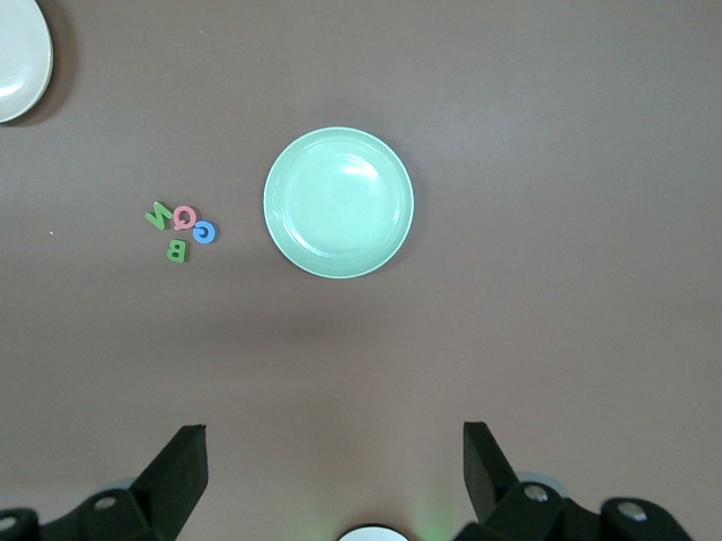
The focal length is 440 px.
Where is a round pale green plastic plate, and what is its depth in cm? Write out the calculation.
Pixel: (340, 194)
Edges: (339, 127), (339, 277)
Apparent size = 277 - 127 = 150 px
True size ≈ 19.8 cm
Distance = focal length * true size / apparent size = 440 * 19.8 / 150 = 58.1 cm
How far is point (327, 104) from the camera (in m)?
0.579
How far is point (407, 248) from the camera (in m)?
0.609
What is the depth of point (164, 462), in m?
0.122
